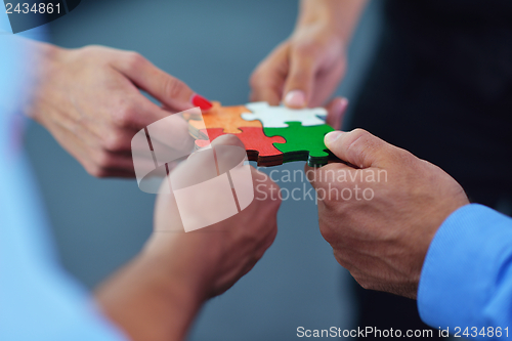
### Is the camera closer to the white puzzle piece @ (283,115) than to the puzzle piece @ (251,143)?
no

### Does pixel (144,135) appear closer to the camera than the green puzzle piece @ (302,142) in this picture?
no

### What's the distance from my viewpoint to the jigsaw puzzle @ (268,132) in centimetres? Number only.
33.1

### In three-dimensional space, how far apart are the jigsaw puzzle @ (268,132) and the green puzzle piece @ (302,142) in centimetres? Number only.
3.1

